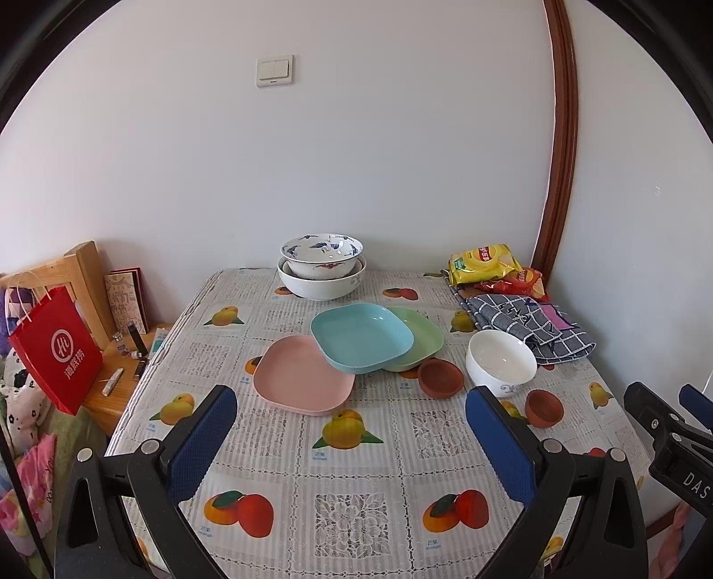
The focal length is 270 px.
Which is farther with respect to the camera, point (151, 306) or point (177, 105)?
point (151, 306)

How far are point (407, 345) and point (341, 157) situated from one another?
0.465 m

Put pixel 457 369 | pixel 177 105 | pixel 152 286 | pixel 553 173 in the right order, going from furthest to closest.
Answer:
pixel 152 286
pixel 553 173
pixel 177 105
pixel 457 369

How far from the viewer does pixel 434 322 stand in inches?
21.05

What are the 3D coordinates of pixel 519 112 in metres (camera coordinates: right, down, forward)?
(0.461, -0.542, 0.498)

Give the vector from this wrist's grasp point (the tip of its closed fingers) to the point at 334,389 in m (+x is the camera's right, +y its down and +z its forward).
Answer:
(-0.024, 0.077, 0.247)

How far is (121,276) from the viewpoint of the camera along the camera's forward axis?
2.054ft

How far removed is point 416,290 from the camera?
2.121ft

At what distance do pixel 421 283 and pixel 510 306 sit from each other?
9.29 inches

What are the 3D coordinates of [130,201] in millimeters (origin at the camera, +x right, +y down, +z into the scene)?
(-645, -318, 557)

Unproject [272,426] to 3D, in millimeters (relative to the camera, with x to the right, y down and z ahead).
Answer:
(-105, 154, 329)

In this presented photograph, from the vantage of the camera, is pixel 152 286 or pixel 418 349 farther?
pixel 152 286

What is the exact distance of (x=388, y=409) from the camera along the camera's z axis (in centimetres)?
36.4

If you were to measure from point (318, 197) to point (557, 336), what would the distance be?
0.636m

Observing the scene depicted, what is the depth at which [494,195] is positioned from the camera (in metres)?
0.642

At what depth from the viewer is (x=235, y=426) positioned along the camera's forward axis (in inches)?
12.65

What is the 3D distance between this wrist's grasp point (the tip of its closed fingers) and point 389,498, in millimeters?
217

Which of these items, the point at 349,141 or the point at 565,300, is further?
the point at 565,300

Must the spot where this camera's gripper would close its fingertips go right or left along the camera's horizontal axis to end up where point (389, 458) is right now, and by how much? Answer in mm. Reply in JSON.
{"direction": "right", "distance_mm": 46}

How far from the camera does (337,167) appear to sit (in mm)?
593

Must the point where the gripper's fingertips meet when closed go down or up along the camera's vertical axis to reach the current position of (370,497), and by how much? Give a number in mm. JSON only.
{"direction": "down", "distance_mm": 173}

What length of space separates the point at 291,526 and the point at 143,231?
2.698 ft

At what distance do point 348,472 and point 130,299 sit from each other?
32.28 inches

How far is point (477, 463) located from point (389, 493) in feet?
0.400

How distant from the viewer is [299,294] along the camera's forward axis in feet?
1.824

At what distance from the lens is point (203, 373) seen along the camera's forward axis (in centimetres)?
39.1

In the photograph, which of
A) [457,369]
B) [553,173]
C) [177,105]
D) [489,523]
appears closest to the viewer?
[489,523]
